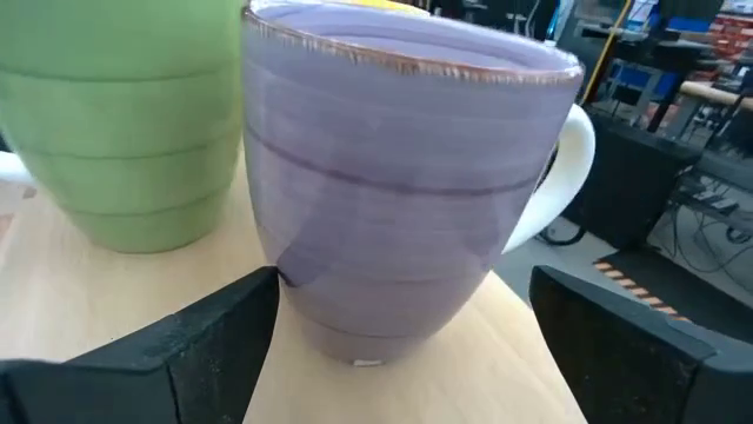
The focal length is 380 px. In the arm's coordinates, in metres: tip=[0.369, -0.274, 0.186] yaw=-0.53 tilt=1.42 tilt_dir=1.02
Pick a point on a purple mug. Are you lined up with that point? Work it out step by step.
Purple mug: at (408, 106)
Spot straight below the gripper: (384, 379)
Offset right in the image ≈ -0.013 m (measured in the arm's xy plane; from this camera angle, the point appears right of the landing spot)
Offset up in the image ≈ -0.023 m (measured in the arm's xy plane; from this camera angle, the point appears above the landing spot)
Image right, in the arm's axes = (cos(yaw), sin(yaw)) = (cos(-0.53), sin(-0.53)) = (0.863, -0.506)
Image up, in the arm's axes = (-sin(yaw), cos(yaw)) = (0.506, 0.863)
Move = offset right × image right + offset up × image up = -0.013 × (0.863, -0.506) + (-0.023) × (0.506, 0.863) = (-0.023, -0.013) m
Target = tip + move = (0.369, -0.274) + (-0.023, -0.013) = (0.346, -0.287) m
Distance to move = √((-0.023)² + (-0.013)²) = 0.026 m
Lined up (within 0.02 m)? 0.026 ≥ 0.02, so no
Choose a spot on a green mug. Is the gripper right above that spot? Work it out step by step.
Green mug: at (121, 117)
Spot straight below the gripper: (384, 379)
Offset right in the image ≈ -0.099 m
Offset up in the image ≈ 0.039 m
Image right, in the arm's axes = (cos(yaw), sin(yaw)) = (cos(-0.53), sin(-0.53)) = (0.863, -0.506)
Image up, in the arm's axes = (-sin(yaw), cos(yaw)) = (0.506, 0.863)
Move = offset right × image right + offset up × image up = -0.099 × (0.863, -0.506) + 0.039 × (0.506, 0.863) = (-0.066, 0.084) m
Target = tip + move = (0.369, -0.274) + (-0.066, 0.084) = (0.303, -0.190) m
Distance to move = √((-0.066)² + 0.084²) = 0.107 m
Lined up (within 0.02 m)? 0.107 ≥ 0.02, so no
